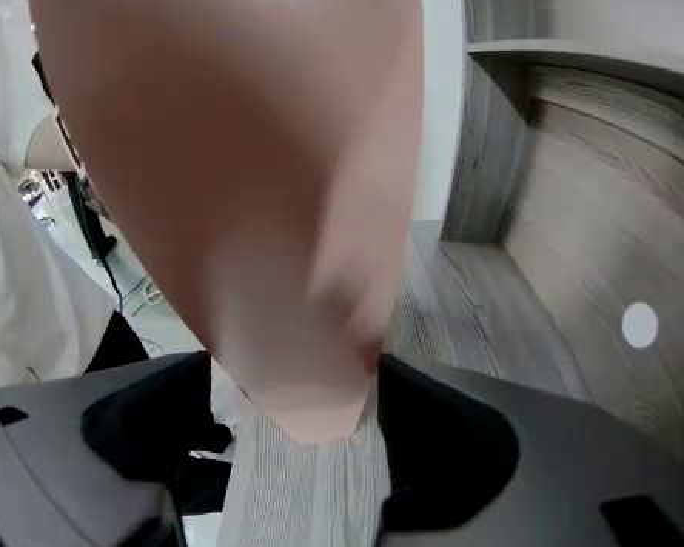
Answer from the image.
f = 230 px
Prompt: How far is the point at (145,290) from where the picture was taken?
[A] 37 inches [B] 75 inches
Response: [A] 37 inches

Prompt: Need depth of the point at (174,325) from the camera.
[A] 72 inches [B] 49 inches [C] 34 inches [D] 23 inches
Response: [C] 34 inches

Prompt: What's the distance to the point at (481,350) from the camera position?
[A] 25 inches [B] 5 inches [C] 12 inches [D] 55 inches
Response: [C] 12 inches

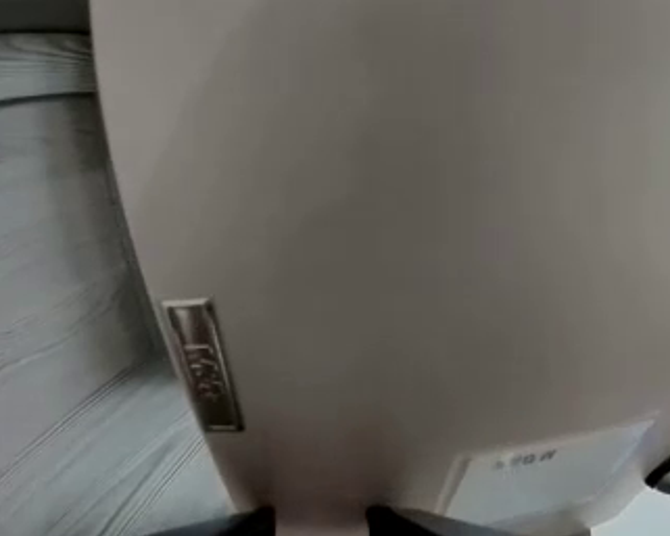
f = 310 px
Prompt: How far is the point at (53,184) from where the picture was taken?
[A] 3 inches [B] 14 inches [C] 9 inches [D] 5 inches
Response: [C] 9 inches

Prompt: Need depth of the point at (368,399) from the camera.
[A] 3 inches [B] 5 inches
Response: [A] 3 inches

Prompt: What's the distance to the point at (132,265) from the camera position?
[A] 6 inches [B] 3 inches [C] 22 inches [D] 12 inches
Response: [D] 12 inches

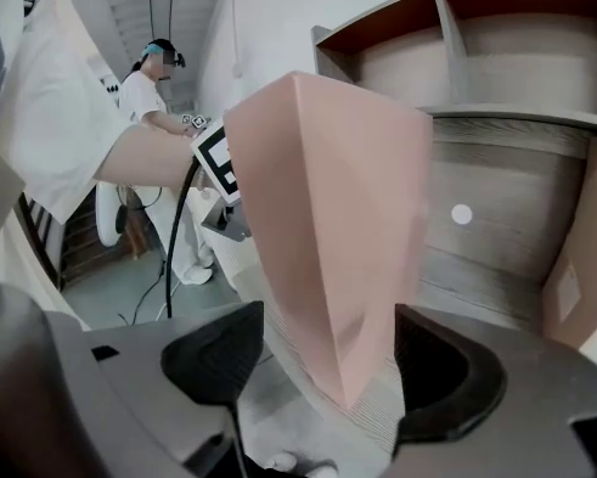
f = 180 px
Prompt: How far is the point at (490,262) from where the picture was taken?
[A] 4 inches [B] 12 inches [C] 7 inches
Response: [B] 12 inches

Prompt: Need depth of the point at (495,180) from the camera.
[A] 9 inches [B] 18 inches
Response: [A] 9 inches

Prompt: What's the distance to the point at (472,190) from the camera position?
[A] 7 inches [B] 11 inches [C] 4 inches [D] 18 inches
Response: [B] 11 inches

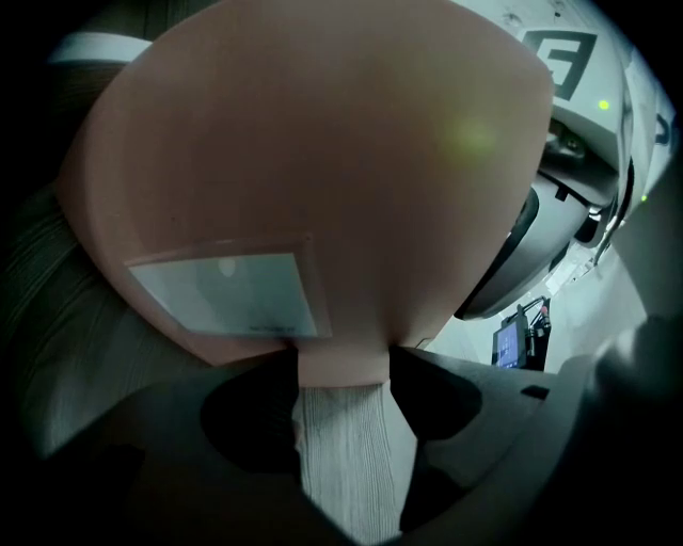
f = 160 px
Prompt: How far is the point at (343,390) from where the picture was taken?
[A] 18 inches [B] 38 inches [C] 79 inches [D] 8 inches
Response: [D] 8 inches

Prompt: Need depth of the point at (336,394) from the camera.
[A] 30 inches [B] 8 inches [C] 16 inches [D] 56 inches
Response: [B] 8 inches

Prompt: What's the distance to the point at (410,265) from the camera position?
[A] 2 inches [B] 4 inches
Response: [A] 2 inches

